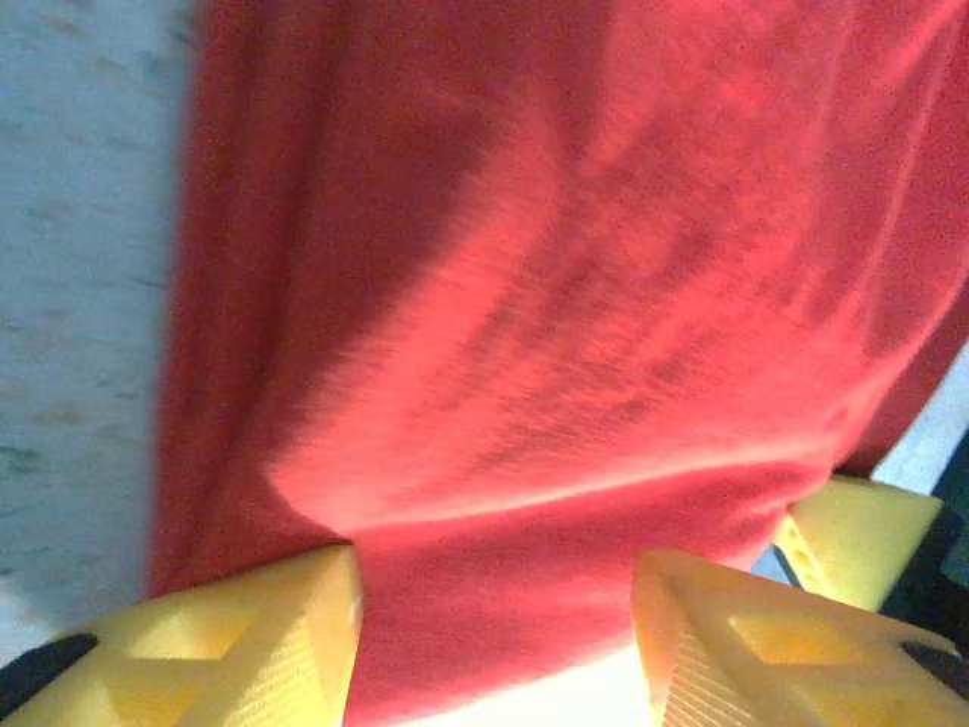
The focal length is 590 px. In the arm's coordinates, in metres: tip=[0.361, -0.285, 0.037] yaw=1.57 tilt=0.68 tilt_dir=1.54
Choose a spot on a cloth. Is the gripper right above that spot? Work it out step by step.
Cloth: at (576, 303)
Spot straight below the gripper: (439, 527)
Gap right in the image ~ 0.022 m
Gap up in the image ~ 0.039 m
Image right, in the arm's axes = (cos(yaw), sin(yaw)) = (cos(1.57), sin(1.57)) = (0.001, 1.000)
Image up, in the arm's axes = (-sin(yaw), cos(yaw)) = (-1.000, 0.001)
Move = gap right * image right + gap up * image up = 0.022 * (0.001, 1.000) + 0.039 * (-1.000, 0.001) = (-0.039, 0.022) m
Goal = tip + move = (0.361, -0.285) + (-0.039, 0.022) = (0.322, -0.263) m
Distance to move = sqrt((-0.039)**2 + 0.022**2) = 0.045 m
Lined up (within 0.02 m)? 0.045 >= 0.02, so no
